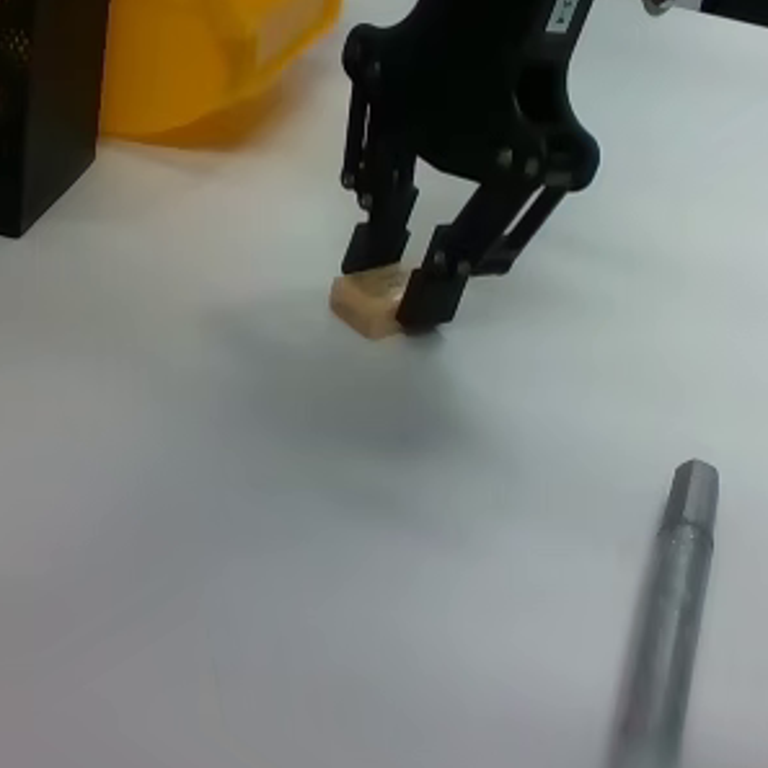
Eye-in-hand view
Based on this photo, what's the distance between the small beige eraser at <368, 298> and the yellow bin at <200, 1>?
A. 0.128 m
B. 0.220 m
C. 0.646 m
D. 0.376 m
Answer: A.
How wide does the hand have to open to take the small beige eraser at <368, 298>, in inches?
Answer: 0.8 in
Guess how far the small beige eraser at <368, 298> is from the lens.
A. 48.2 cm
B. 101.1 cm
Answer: A.
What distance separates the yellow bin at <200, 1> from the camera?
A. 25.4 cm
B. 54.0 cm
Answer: B.
